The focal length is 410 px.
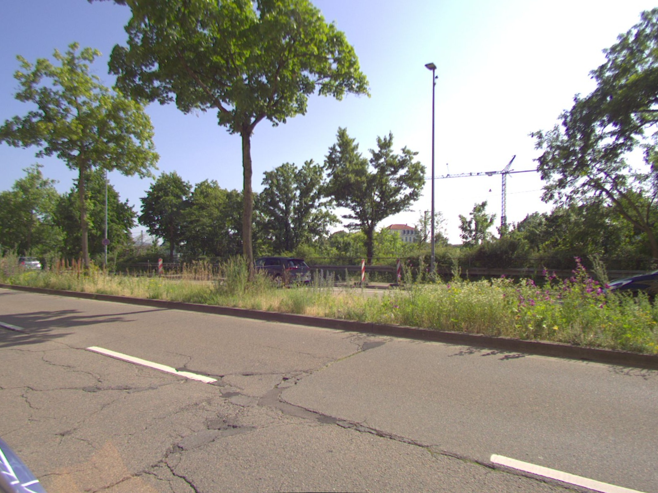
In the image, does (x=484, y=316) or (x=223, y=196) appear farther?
(x=223, y=196)

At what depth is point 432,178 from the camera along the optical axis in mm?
19852

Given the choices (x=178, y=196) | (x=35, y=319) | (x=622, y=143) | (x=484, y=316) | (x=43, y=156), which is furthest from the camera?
(x=178, y=196)

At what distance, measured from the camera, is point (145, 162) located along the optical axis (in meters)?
15.6

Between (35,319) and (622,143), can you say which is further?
(622,143)

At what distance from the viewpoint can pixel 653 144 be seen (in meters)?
17.9

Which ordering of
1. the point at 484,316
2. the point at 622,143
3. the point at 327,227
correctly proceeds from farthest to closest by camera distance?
the point at 327,227
the point at 622,143
the point at 484,316

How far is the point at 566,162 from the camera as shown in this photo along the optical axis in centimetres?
1741

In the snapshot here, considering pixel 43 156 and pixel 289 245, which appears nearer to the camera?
pixel 43 156

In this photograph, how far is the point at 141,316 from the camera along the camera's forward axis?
10.4 m

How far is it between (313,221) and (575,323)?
27176mm

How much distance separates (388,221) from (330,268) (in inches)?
180

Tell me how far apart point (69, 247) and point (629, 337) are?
50968 mm

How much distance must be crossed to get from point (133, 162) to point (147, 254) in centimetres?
2973

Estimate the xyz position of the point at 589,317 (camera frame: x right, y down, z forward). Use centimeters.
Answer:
(407, 108, 650)

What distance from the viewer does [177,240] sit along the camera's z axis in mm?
38554

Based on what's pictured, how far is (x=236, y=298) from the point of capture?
35.0 feet

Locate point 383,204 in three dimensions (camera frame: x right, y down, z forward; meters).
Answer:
(3.00, -2.26, 22.95)

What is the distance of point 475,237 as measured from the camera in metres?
23.7

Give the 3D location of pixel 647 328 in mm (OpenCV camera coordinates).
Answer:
(3889, 969, 5086)

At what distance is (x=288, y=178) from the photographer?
3055 cm

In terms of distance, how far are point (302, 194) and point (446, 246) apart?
12016 millimetres

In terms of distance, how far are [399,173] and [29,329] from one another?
17.3m
